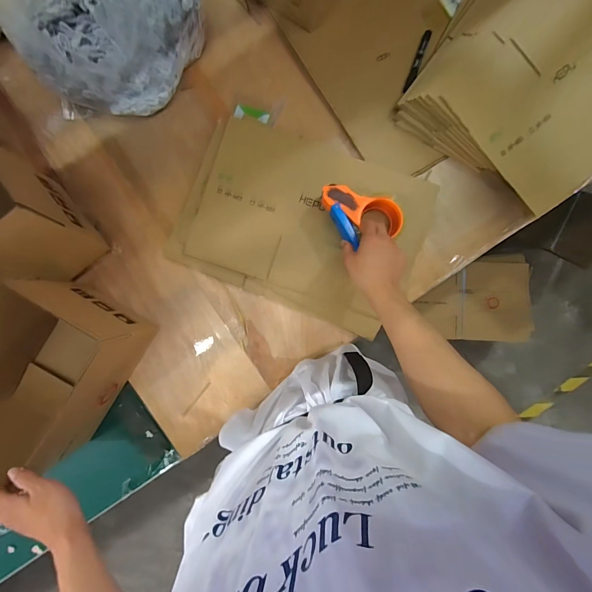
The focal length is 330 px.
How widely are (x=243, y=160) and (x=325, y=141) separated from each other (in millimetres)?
171

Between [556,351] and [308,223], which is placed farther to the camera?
[556,351]

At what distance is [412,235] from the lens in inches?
25.48

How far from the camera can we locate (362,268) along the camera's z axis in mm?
510

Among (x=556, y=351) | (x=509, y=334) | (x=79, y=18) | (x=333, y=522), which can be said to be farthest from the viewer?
(x=556, y=351)

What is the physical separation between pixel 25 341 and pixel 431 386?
27.03 inches

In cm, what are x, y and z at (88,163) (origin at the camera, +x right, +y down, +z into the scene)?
(-42.1, -27.1, 66.6)

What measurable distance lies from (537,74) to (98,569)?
1.03 meters

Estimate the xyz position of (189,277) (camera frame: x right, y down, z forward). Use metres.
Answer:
(-0.212, -0.037, 0.651)

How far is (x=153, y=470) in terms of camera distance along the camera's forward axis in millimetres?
649

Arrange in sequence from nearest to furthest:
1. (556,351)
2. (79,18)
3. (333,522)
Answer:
(333,522) < (79,18) < (556,351)

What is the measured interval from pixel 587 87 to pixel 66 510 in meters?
1.07

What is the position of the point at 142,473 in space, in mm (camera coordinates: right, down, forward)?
(-305, 351, 649)

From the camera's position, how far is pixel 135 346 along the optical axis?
22.05 inches

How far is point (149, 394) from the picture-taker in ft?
2.12

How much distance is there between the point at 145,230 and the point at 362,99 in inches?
20.05

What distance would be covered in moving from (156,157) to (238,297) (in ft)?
1.09

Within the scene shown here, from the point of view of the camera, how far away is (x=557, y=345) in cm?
142.7

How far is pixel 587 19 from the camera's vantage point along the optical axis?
57.9cm

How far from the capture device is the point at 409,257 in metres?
0.65

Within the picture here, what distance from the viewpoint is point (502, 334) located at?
1199mm

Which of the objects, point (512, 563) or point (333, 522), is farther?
point (333, 522)
